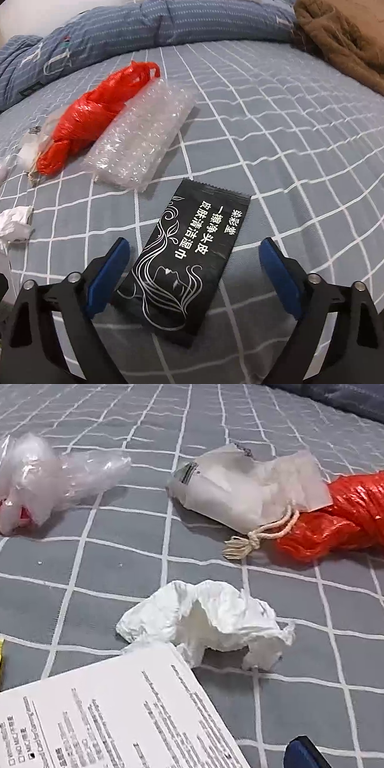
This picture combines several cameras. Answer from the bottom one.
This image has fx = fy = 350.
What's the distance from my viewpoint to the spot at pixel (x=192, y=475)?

8.9 in

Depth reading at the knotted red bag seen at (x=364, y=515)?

8.4 in

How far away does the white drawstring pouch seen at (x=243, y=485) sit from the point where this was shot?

8.7 in

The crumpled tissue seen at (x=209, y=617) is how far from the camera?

5.1 in

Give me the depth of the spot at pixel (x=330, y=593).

8.3 in

